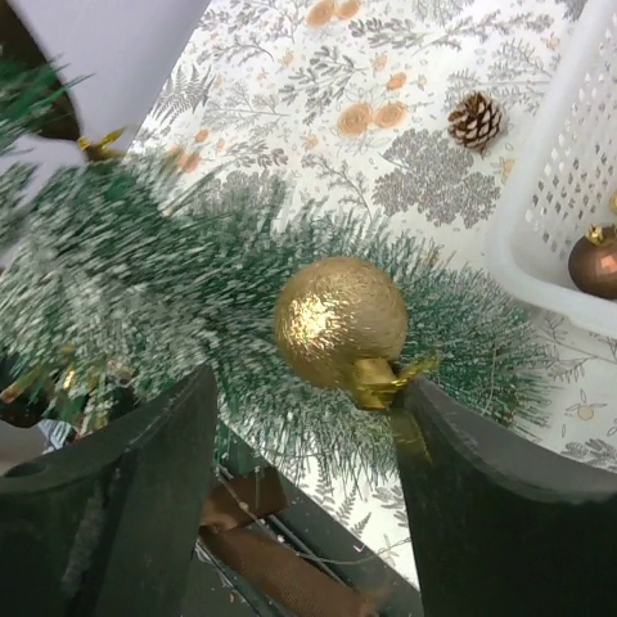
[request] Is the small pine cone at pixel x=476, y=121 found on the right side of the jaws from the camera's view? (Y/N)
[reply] Y.
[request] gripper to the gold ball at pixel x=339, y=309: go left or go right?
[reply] right
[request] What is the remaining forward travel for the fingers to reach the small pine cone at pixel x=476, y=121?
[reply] Around 29.8cm forward.
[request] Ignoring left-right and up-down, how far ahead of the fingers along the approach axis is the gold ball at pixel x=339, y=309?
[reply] About 1.6cm.
